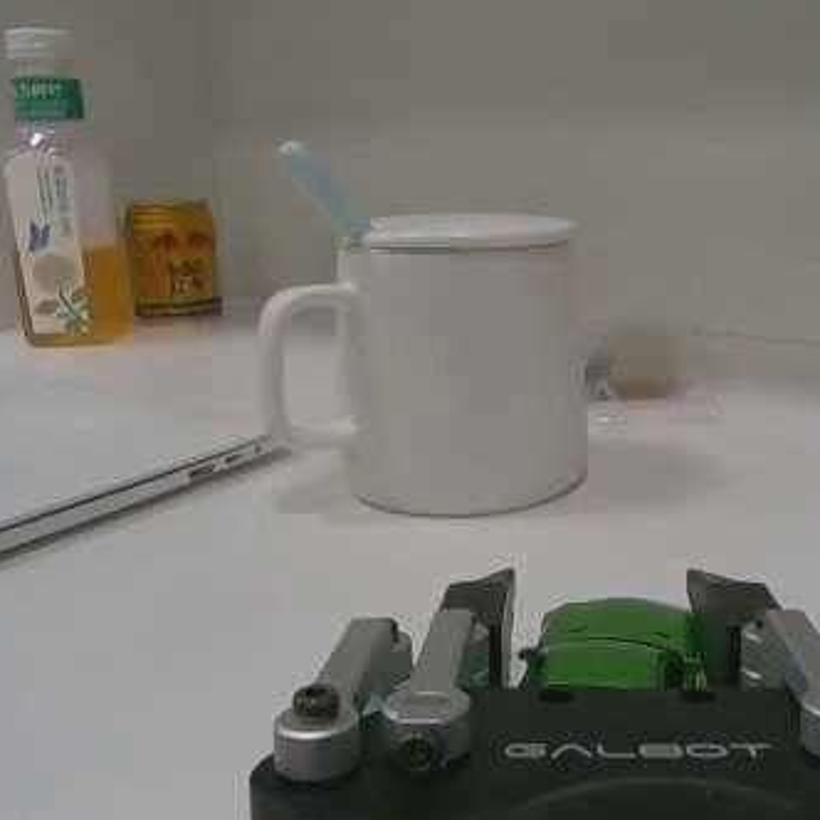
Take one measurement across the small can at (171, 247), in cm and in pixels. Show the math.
Actual size ≈ 8.7 cm
Opposite edges: (167, 200), (177, 316)
Size in the image = √((177 − 167)² + (316 − 200)²) = 116 px
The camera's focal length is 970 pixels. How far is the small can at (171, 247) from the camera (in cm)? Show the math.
Distance from the camera = focal length × actual size ÷ size in the image = 970 × 8.7 ÷ 116 = 72.8 cm
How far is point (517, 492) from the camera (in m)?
0.34
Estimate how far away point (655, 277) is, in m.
0.66
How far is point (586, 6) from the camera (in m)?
0.65
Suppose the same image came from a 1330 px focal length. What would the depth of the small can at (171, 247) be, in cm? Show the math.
Distance from the camera = focal length × actual size ÷ size in the image = 1330 × 8.7 ÷ 116 = 99.7 cm
